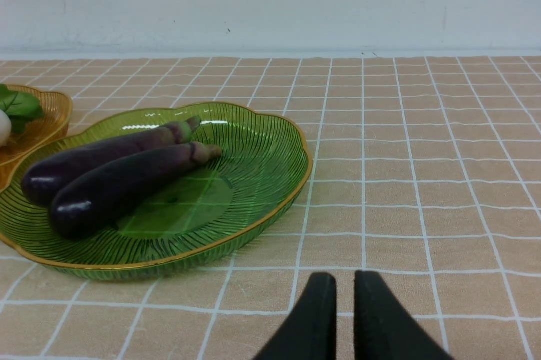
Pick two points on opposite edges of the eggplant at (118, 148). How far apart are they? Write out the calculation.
Physical size ≈ 14.6 cm
Edge pixels: (23, 193), (178, 121)
Size in the image = √((178 − 23)² + (193 − 121)²) = 171 px
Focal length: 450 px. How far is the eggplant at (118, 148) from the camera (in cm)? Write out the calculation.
Depth = focal length × physical size ÷ size in the image = 450 × 14.6 ÷ 171 = 38.4 cm
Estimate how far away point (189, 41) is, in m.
0.731
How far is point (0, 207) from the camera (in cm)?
33.9
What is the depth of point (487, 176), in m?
0.416
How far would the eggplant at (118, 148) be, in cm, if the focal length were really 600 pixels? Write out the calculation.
Depth = focal length × physical size ÷ size in the image = 600 × 14.6 ÷ 171 = 51.2 cm
